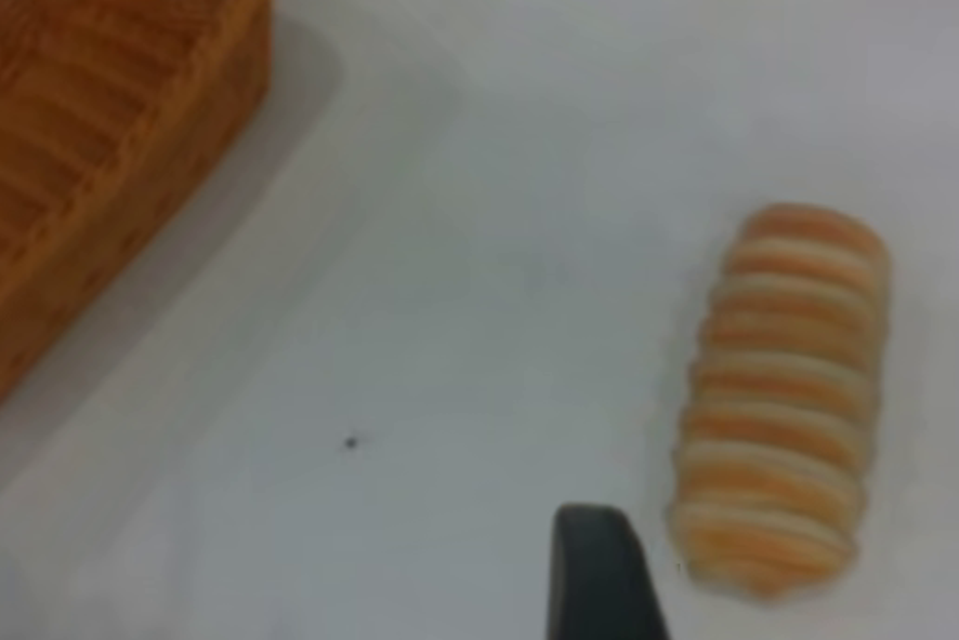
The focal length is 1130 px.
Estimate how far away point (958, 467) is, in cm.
39.7
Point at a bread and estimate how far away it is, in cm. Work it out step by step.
Pixel: (777, 425)
Opposite edges: (753, 593), (810, 207)
Span in pixels = √((810 − 753)² + (593 − 207)²) = 390 px
Real span ≈ 14.0 cm
Depth = focal length × real span / span in pixels = 1130 × 14.0 / 390 = 40.6 cm
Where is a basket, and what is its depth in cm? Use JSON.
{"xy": [30, 71], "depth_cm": 58.1}
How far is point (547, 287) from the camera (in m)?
0.466
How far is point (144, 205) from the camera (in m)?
0.482
